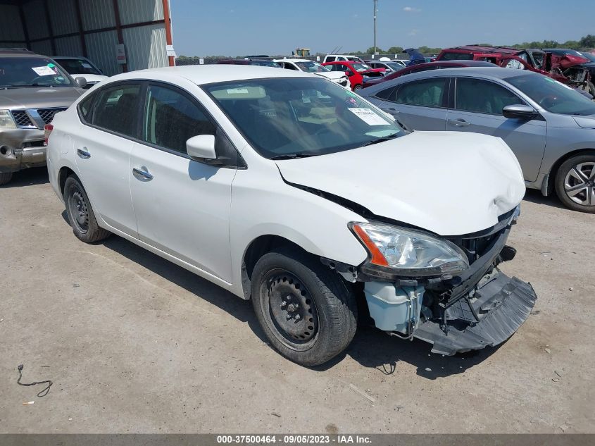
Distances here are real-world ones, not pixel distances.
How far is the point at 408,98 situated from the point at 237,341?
4.93 m

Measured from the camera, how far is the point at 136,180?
3947 mm

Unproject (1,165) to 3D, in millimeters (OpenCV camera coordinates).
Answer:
(-4261, -822, 7129)

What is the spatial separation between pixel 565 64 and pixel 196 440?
15.2 metres

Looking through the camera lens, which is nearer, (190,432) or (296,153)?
(190,432)

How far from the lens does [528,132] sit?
597 cm

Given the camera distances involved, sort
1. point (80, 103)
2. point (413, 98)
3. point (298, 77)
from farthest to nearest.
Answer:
point (413, 98) → point (80, 103) → point (298, 77)

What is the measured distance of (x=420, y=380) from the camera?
9.99 ft

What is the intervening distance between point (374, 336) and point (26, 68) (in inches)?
307

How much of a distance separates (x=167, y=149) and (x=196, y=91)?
1.65 ft

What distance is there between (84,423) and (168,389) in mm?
484

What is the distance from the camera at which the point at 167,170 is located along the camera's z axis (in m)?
3.66

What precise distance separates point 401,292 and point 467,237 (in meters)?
0.49

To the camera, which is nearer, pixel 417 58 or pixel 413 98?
pixel 413 98

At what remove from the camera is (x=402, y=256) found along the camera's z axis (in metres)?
2.61

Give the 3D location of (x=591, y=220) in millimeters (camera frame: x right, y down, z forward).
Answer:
(3323, -32, 5586)

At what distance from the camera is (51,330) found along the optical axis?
368 centimetres

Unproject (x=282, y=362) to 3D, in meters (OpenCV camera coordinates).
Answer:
(-0.10, 0.91, 3.23)

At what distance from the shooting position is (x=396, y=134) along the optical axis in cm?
395

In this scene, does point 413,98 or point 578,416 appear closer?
point 578,416

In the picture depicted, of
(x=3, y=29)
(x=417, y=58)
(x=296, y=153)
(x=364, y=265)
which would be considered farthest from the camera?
(x=3, y=29)

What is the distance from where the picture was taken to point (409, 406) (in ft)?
9.27

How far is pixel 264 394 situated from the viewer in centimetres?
294
